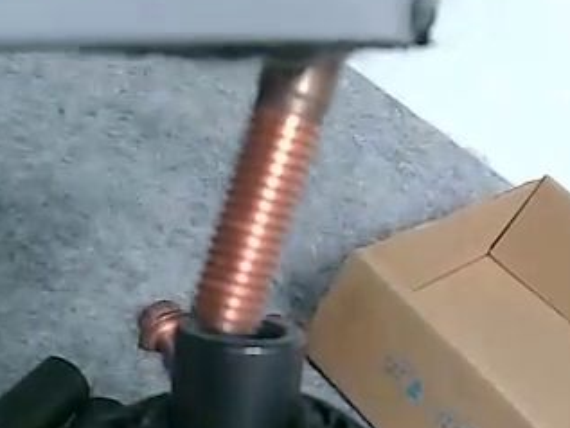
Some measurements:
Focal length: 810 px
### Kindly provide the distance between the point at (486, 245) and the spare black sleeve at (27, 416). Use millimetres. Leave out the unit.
240

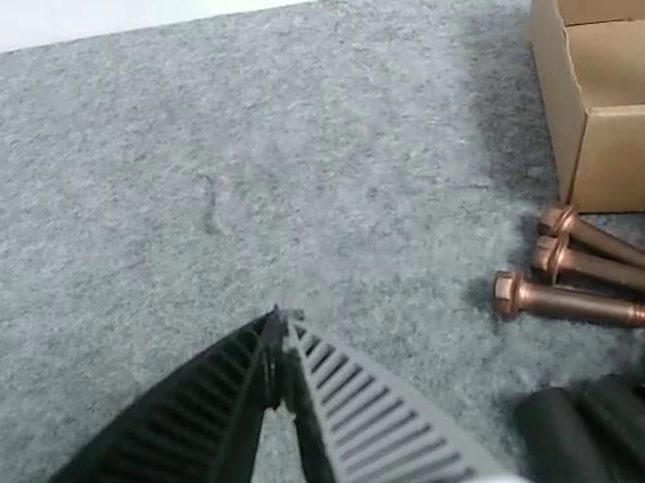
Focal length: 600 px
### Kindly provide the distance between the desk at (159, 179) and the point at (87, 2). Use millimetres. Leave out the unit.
197

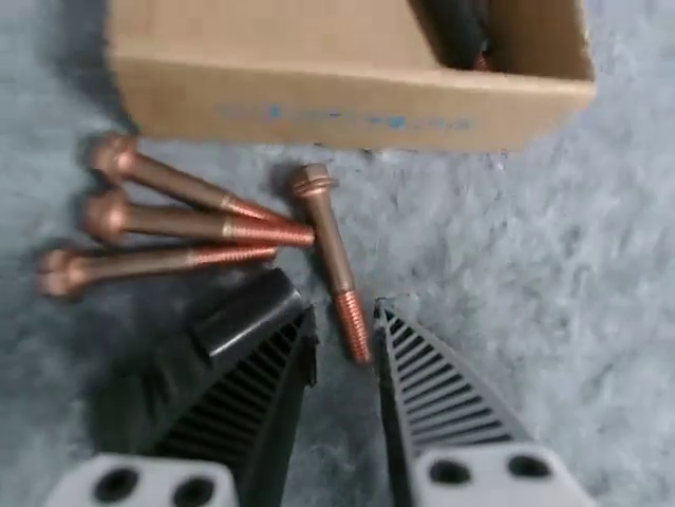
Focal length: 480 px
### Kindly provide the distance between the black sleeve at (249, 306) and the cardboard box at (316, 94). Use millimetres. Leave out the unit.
71

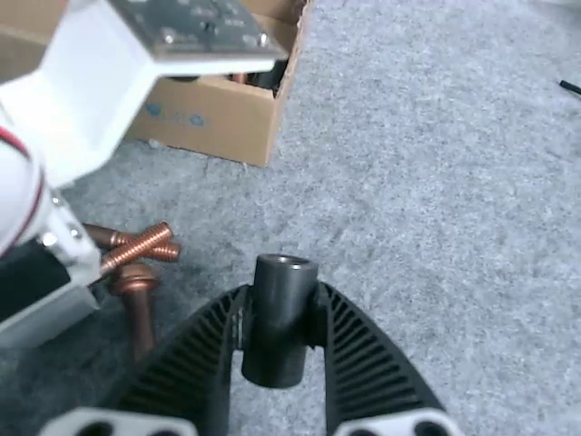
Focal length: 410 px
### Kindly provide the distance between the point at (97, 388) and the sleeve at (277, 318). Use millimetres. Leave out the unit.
90

